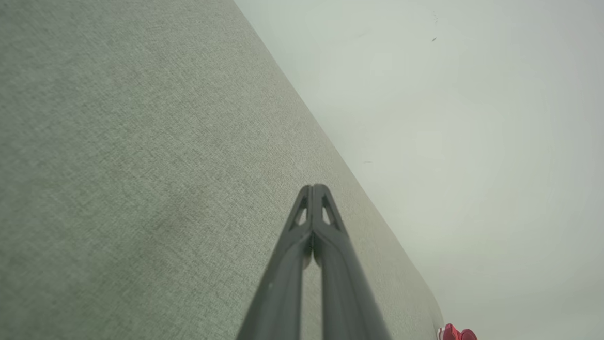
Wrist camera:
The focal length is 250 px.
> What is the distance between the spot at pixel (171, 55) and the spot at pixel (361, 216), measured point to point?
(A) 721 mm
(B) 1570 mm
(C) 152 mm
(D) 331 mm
(D) 331 mm
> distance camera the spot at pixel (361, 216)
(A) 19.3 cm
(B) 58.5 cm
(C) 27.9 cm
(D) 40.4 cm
(D) 40.4 cm
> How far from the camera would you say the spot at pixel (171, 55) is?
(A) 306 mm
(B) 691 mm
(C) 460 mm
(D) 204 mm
(D) 204 mm
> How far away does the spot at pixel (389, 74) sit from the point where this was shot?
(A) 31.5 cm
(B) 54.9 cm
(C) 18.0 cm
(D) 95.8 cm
(B) 54.9 cm
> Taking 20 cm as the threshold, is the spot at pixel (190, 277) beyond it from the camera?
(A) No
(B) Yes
(A) No
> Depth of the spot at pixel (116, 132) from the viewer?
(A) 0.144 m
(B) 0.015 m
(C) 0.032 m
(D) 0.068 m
(A) 0.144 m
